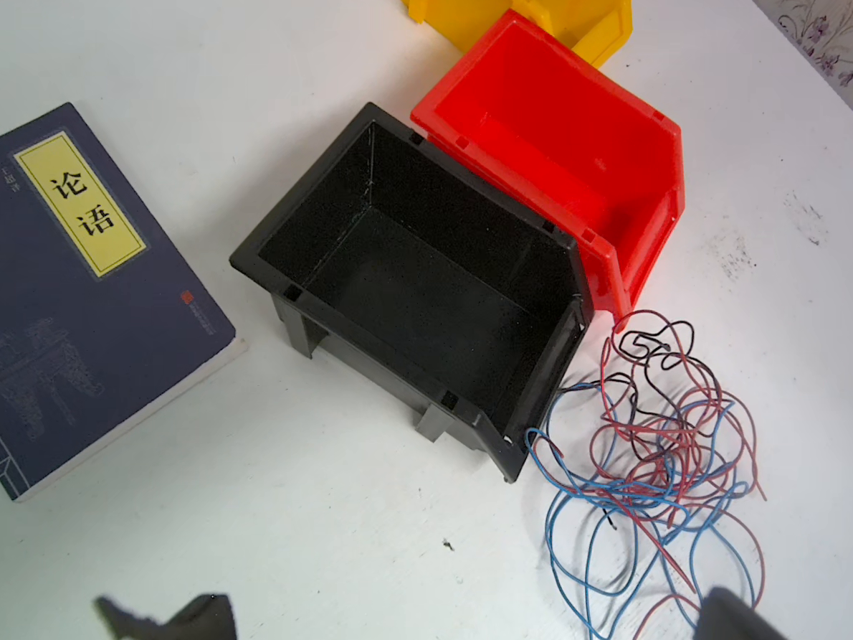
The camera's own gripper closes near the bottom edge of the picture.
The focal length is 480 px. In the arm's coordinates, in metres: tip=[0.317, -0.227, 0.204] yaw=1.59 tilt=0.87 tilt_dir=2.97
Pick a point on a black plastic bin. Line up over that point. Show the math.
Black plastic bin: pixel (405, 263)
Where the gripper would land: (392, 568)
Offset right in the image ≈ -0.001 m
Offset up in the image ≈ 0.178 m
Image right, in the arm's axes = (cos(yaw), sin(yaw)) = (cos(1.59), sin(1.59)) = (-0.019, 1.000)
Image up, in the arm's axes = (-sin(yaw), cos(yaw)) = (-1.000, -0.019)
Move = offset right · image right + offset up · image up = -0.001 · (-0.019, 1.000) + 0.178 · (-1.000, -0.019) = (-0.178, -0.004) m
New position = tip + move = (0.317, -0.227) + (-0.178, -0.004) = (0.139, -0.231) m
Length of the move = √((-0.178)² + (-0.004)²) = 0.178 m
Lined up to begin with (within 0.02 m)? 0.178 ≥ 0.02, so no
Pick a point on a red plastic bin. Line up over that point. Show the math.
Red plastic bin: pixel (525, 114)
Where the gripper would land: (392, 568)
Offset right in the image ≈ 0.083 m
Offset up in the image ≈ 0.294 m
Image right, in the arm's axes = (cos(yaw), sin(yaw)) = (cos(1.59), sin(1.59)) = (-0.019, 1.000)
Image up, in the arm's axes = (-sin(yaw), cos(yaw)) = (-1.000, -0.019)
Move = offset right · image right + offset up · image up = 0.083 · (-0.019, 1.000) + 0.294 · (-1.000, -0.019) = (-0.296, 0.077) m
New position = tip + move = (0.317, -0.227) + (-0.296, 0.077) = (0.021, -0.150) m
Length of the move = √((-0.296)² + 0.077²) = 0.306 m
Lined up to begin with (within 0.02 m)? 0.306 ≥ 0.02, so no
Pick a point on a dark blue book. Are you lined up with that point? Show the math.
Dark blue book: pixel (56, 311)
Where the gripper would land: (392, 568)
Offset right in the image ≈ -0.191 m
Offset up in the image ≈ 0.124 m
Image right, in the arm's axes = (cos(yaw), sin(yaw)) = (cos(1.59), sin(1.59)) = (-0.019, 1.000)
Image up, in the arm's axes = (-sin(yaw), cos(yaw)) = (-1.000, -0.019)
Move = offset right · image right + offset up · image up = -0.191 · (-0.019, 1.000) + 0.124 · (-1.000, -0.019) = (-0.120, -0.193) m
New position = tip + move = (0.317, -0.227) + (-0.120, -0.193) = (0.197, -0.420) m
Length of the move = √((-0.120)² + (-0.193)²) = 0.227 m
Lined up (within 0.02 m)? 0.227 ≥ 0.02, so no
